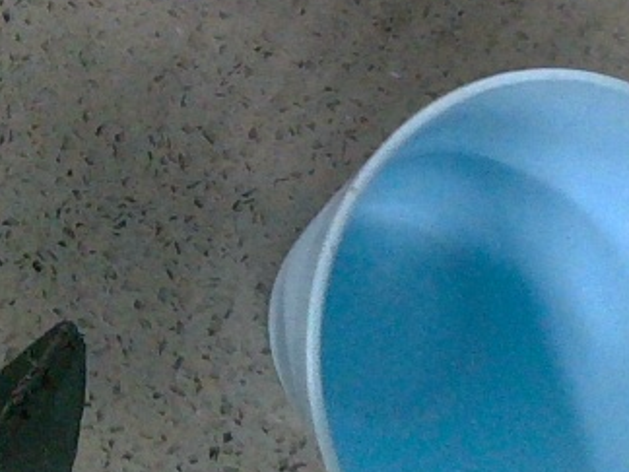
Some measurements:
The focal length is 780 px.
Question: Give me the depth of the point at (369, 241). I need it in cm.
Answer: 17.9

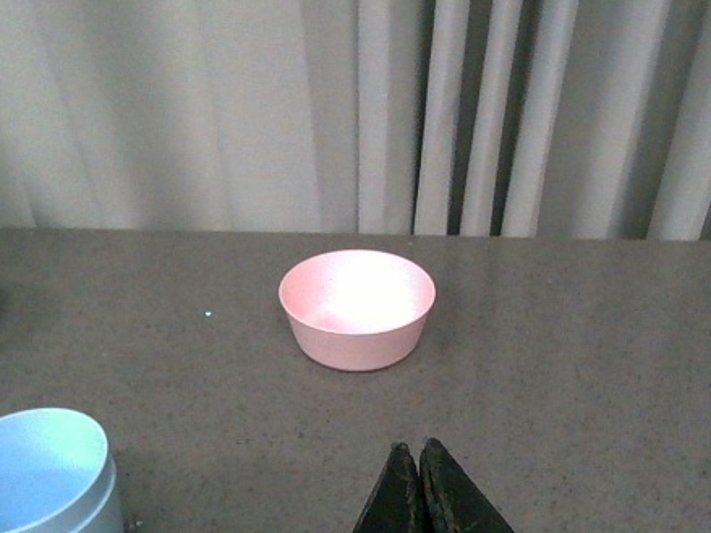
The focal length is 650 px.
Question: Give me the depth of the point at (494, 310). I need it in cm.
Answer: 56.1

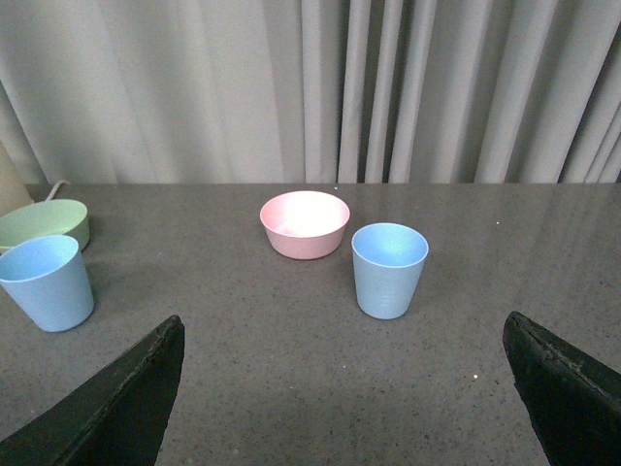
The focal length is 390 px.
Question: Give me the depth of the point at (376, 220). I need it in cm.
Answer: 59.4

